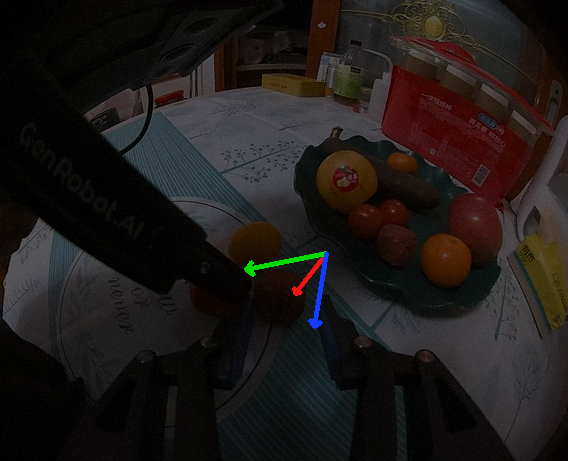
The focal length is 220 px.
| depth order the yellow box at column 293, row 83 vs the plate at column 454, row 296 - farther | the yellow box |
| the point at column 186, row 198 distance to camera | 19.6 centimeters |
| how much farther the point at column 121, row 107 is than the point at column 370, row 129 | 67.8 centimeters |
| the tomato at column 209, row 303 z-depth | 11.1 centimeters |
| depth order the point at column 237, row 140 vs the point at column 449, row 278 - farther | the point at column 237, row 140 |
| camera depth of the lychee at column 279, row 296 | 11.4 centimeters |
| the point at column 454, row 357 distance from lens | 11.0 centimeters |
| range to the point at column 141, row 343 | 10.8 centimeters |
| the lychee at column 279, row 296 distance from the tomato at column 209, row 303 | 3.9 centimeters |
